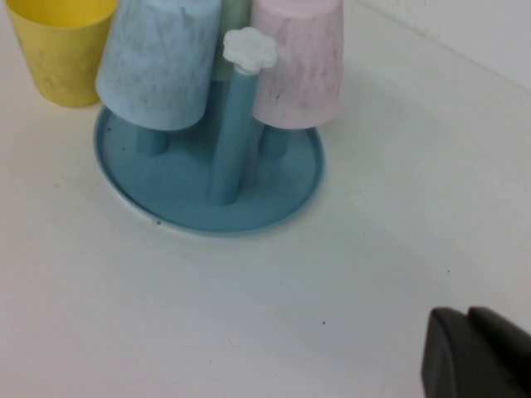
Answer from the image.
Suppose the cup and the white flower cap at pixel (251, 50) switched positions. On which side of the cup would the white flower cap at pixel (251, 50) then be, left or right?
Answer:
Left.
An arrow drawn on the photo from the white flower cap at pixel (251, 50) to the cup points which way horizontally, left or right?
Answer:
Left.
